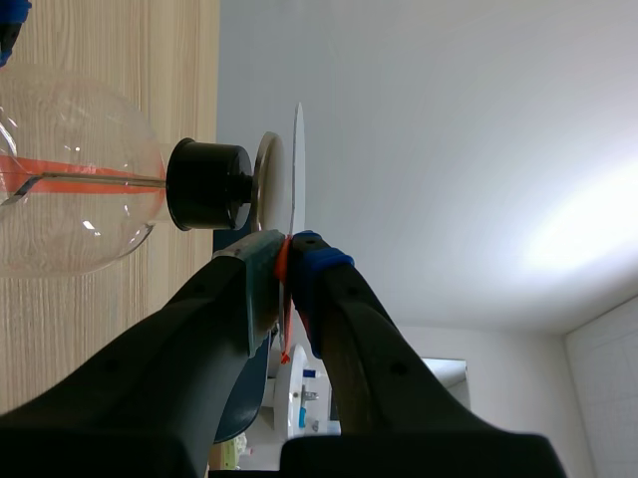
Which is further into the scene, the point at (36,157) or the point at (600,388)? Answer in JSON.
=> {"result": "point at (600,388)"}
Find the depth of the point at (591,430). [millimeters] Answer in JSON.
=> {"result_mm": 2194}
Depth estimate for the black stopper at (207,185), please. [millimeters] Answer in JSON.
=> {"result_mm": 152}
Range to the point at (160,327)? [millimeters] Answer in JSON.
=> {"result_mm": 73}
camera to the point at (468,199) distance pls
[millimeters] Answer in JSON.
=> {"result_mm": 1461}
How far away from the viewer does the point at (258,55) sit? [millimeters] Answer in JSON.
=> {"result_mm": 1023}
What is the distance between the black stopper at (207,185) and the point at (160,327), measured point to point? [millimeters] Answer in JSON.
=> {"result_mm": 89}
